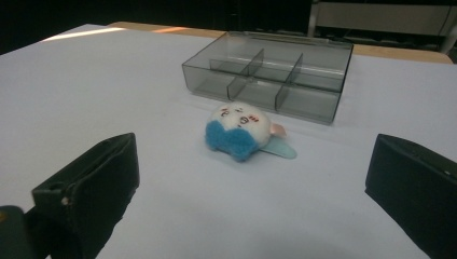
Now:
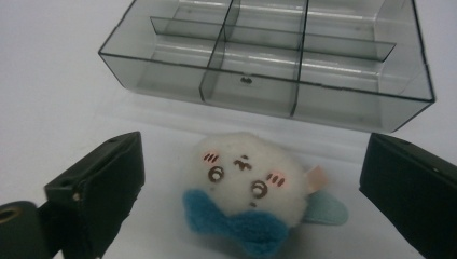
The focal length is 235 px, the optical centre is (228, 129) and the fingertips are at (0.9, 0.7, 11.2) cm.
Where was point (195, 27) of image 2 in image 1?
[234, 66]
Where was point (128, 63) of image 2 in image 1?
[195, 71]
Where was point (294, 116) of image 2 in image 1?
[279, 112]
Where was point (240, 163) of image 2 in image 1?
[237, 110]
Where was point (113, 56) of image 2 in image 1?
[189, 66]
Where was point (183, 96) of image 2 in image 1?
[218, 98]
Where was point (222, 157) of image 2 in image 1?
[230, 108]
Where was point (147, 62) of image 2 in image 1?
[206, 71]
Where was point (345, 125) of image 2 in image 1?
[307, 117]
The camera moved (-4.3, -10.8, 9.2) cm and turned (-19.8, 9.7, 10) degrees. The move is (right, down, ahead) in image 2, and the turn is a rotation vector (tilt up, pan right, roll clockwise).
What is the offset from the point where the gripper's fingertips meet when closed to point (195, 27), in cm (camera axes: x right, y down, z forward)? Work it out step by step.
In image 1: (234, 66)
Lens distortion: small
With the camera's turn undone = (234, 66) rotated by (19.8, -9.7, -10) degrees = (170, -32)
Parallax in y = -32 − 27 = -59 px
Pixels from centre = -32 − 129 = -161 px
Depth = (focal length × move down − pixels from centre × move ahead) / parallax = (235 × (-10.8) − (-161) × 9.2) / (-59) = (-2538 − (-1481.2)) / (-59) = -1056.8 / (-59) = 17.9 cm
Right of the camera = (x − centre x) × depth / focal length = (195 − 228) × 17.9 / 235 = -2.5 cm
Down from the camera = (y − centre y) × depth / focal length = (27 − 129) × 17.9 / 235 = -7.8 cm
From the fingertips = (right, down, depth) − fingertips = (-2.5, -7.8, 17.9) − (0.9, 0.7, 11.2) = (-3.4, -8.5, 6.7) cm
Between the fingers? no
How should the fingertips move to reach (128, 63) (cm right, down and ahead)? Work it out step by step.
In image 1: (195, 71)
Lens distortion: small
With the camera's turn undone = (195, 71) rotated by (19.8, -9.7, -10) degrees = (124, -20)
Parallax in y = -20 − 63 = -83 px
Pixels from centre = -20 − 129 = -149 px
Depth = (focal length × move down − pixels from centre × move ahead) / parallax = (235 × (-10.8) − (-149) × 9.2) / (-83) = (-2538 − (-1370.8)) / (-83) = -1167.2 / (-83) = 14.1 cm
Right of the camera = (x − centre x) × depth / focal length = (128 − 228) × 14.1 / 235 = -6.0 cm
Down from the camera = (y − centre y) × depth / focal length = (63 − 129) × 14.1 / 235 = -4.0 cm
From the fingertips = (right, down, depth) − fingertips = (-6.0, -4.0, 14.1) − (0.9, 0.7, 11.2) = (-6.9, -4.7, 2.9) cm
Between the fingers? no
